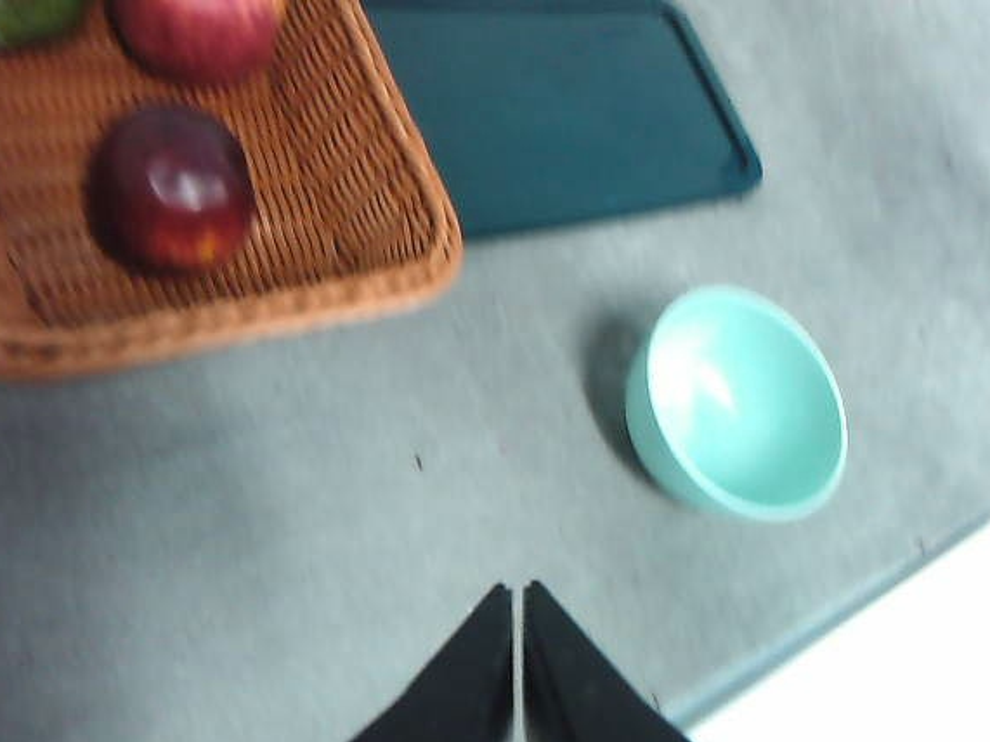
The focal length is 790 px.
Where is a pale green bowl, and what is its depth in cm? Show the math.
Location: (735, 415)
Edge pixels: (629, 375), (846, 429)
Size in the image = √((846 - 629)² + (429 - 375)²) = 224 px
True size ≈ 12.0 cm
Depth = focal length · true size / size in the image = 790 · 12.0 / 224 = 42.3 cm
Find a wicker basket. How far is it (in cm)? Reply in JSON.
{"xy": [354, 238], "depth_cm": 36.3}
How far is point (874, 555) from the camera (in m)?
0.466
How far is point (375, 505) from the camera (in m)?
0.345
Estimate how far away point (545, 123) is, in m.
0.464
